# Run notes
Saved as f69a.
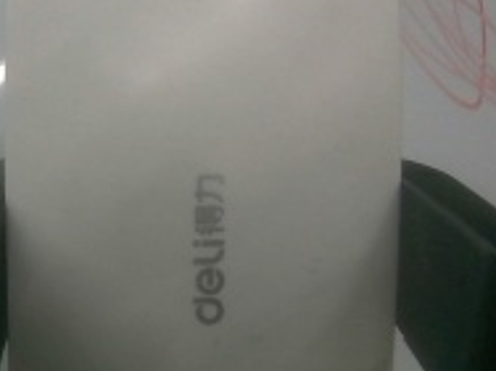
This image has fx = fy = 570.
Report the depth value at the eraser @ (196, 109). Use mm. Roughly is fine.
83 mm
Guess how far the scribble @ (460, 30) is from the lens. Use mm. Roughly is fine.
266 mm
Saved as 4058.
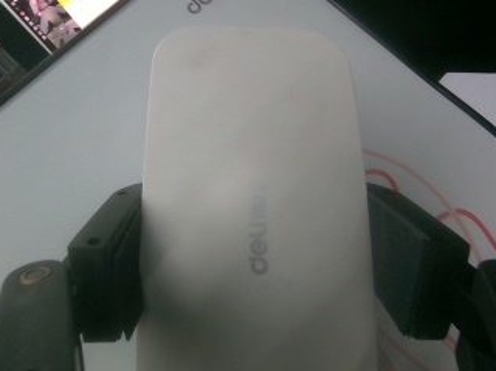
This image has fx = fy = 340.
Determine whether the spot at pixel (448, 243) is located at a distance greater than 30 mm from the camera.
yep
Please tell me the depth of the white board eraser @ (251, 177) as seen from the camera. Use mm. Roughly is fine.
87 mm
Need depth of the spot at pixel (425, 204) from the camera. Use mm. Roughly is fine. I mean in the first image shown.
87 mm
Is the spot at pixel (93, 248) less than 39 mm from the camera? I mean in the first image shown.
nope
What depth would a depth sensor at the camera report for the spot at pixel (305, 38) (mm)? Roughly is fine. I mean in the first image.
88 mm
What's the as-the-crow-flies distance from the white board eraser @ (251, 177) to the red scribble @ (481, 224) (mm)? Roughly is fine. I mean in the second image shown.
93 mm
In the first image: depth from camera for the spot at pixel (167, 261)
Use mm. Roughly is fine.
84 mm
